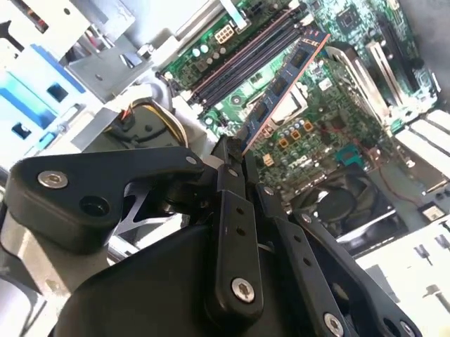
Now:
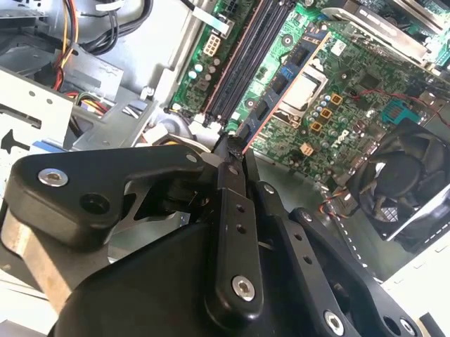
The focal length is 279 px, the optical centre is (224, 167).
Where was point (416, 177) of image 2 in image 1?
[348, 211]
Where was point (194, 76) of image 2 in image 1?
[196, 55]
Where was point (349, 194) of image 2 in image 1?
[288, 211]
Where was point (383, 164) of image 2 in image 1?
[326, 193]
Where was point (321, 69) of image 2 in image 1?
[305, 96]
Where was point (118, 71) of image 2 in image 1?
[130, 16]
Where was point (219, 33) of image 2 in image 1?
[235, 26]
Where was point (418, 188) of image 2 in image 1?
[346, 220]
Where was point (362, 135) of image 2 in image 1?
[316, 164]
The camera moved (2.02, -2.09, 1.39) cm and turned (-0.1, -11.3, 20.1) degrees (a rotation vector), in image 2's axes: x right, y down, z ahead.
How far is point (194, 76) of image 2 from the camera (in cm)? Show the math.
In image 1: (196, 55)
Lens distortion: small
With the camera's turn undone = (196, 55) rotated by (0.1, 11.3, -20.1) degrees = (214, 63)
Shift in x = 214 − 194 = 20 px
Pixels from centre = 214 − 224 = -10 px
Depth = (focal length × move right − pixels from centre × move ahead) / shift = (279 × 2.02 − (-10) × 1.39) / 20 = (563.58 − (-13.9)) / 20 = 577.48 / 20 = 28.9 cm
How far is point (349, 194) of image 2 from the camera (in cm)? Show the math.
In image 1: (288, 211)
Lens distortion: small
With the camera's turn undone = (288, 211) rotated by (0.1, 11.3, -20.1) degrees = (361, 177)
Shift in y = 177 − 194 = -17 px
Pixels from centre = 177 − 167 = 10 px
Depth = (focal length × move down − pixels from centre × move ahead) / shift = (279 × (-2.09) − 10 × 1.39) / (-17) = (-583.11 − 13.9) / (-17) = -597.01 / (-17) = 35.1 cm
